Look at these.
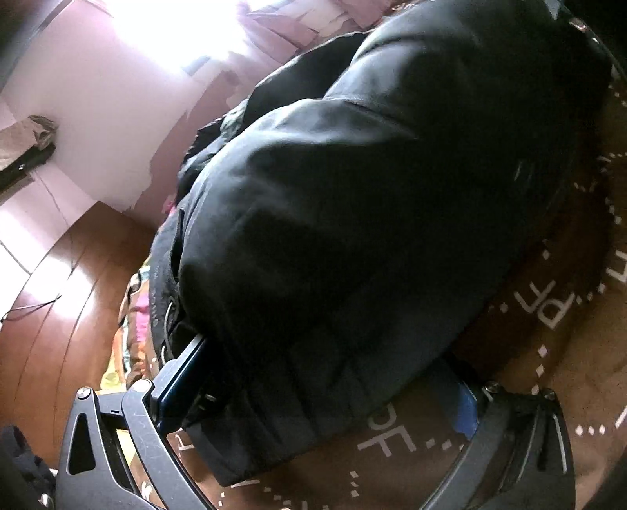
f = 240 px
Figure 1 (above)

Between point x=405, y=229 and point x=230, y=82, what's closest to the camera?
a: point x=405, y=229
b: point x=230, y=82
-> a
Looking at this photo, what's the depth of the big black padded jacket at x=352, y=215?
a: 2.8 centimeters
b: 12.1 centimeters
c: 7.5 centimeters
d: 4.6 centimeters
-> c
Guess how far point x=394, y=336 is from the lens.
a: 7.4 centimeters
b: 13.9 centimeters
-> a
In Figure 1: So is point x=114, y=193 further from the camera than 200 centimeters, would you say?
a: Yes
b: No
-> b
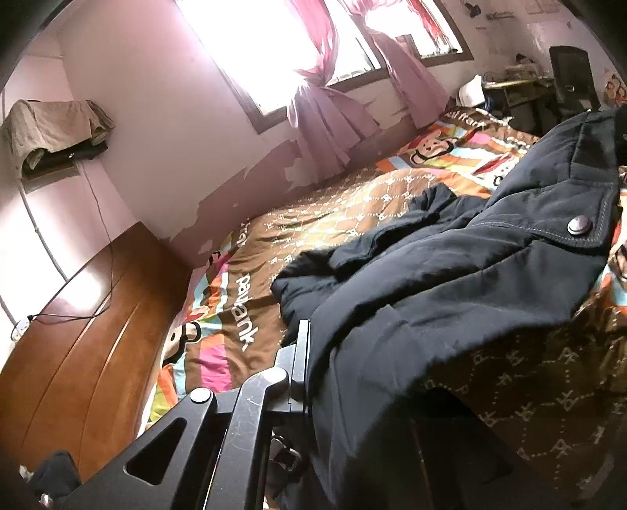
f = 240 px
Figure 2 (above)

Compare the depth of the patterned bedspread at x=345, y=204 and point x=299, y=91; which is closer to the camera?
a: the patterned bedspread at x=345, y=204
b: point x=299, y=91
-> a
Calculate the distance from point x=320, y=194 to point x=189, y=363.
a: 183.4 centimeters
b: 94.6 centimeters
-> b
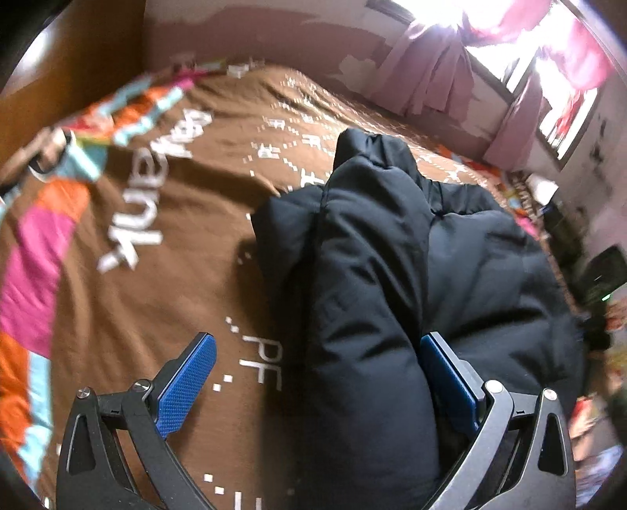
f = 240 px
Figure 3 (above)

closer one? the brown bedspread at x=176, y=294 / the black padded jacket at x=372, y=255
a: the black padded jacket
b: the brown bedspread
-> a
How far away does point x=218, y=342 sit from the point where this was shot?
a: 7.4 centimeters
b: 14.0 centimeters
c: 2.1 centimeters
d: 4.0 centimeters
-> b
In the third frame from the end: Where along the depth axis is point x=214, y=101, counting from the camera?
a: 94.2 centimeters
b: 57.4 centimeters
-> a
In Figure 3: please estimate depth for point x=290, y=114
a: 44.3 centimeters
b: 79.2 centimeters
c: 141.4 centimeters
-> a
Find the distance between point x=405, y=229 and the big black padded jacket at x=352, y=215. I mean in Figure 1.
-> 1.8 centimeters.
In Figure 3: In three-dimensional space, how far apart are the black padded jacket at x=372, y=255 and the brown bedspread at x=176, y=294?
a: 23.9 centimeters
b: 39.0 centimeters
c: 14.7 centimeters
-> c
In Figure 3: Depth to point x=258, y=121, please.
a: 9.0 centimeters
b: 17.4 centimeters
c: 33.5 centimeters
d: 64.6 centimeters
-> c
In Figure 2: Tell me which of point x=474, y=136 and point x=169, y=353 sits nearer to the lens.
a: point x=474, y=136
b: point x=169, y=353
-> b
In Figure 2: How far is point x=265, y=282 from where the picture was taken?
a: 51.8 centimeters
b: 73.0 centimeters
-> b
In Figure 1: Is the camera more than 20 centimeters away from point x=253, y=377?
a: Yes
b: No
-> b
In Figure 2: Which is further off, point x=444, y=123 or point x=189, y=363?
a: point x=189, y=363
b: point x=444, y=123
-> b
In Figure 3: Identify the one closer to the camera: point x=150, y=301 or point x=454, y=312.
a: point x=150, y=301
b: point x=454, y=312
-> b
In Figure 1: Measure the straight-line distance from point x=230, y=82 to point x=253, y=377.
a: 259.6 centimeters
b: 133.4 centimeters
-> b
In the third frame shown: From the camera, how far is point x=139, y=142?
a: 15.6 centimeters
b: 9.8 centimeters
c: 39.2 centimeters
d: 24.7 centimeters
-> d
